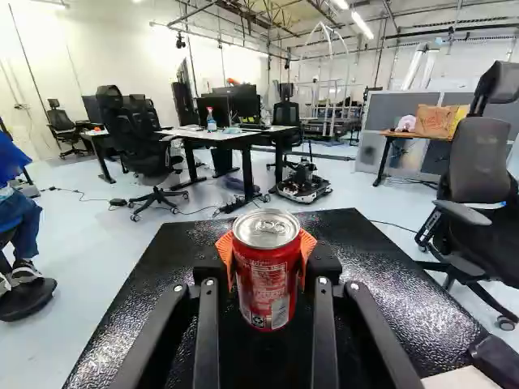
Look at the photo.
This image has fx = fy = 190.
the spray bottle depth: 2.0 m
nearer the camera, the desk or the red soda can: the red soda can
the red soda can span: 0.1 m
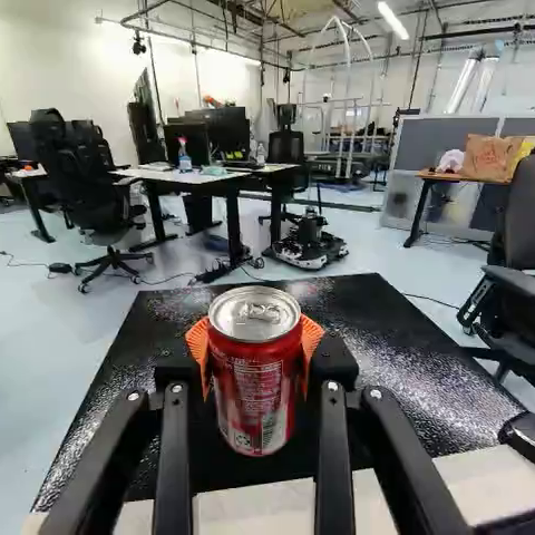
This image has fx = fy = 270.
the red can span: 0.1 m
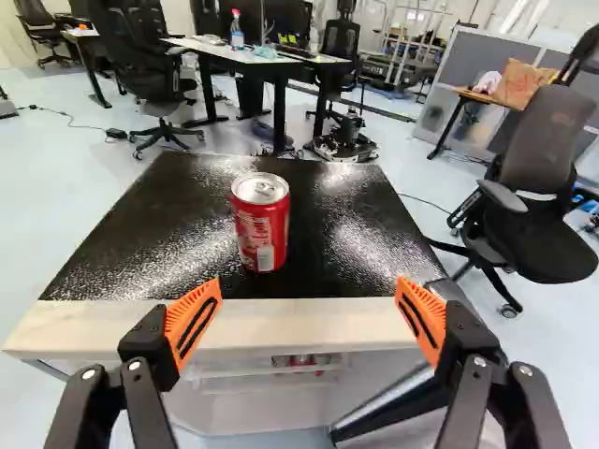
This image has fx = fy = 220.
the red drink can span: 0.1 m
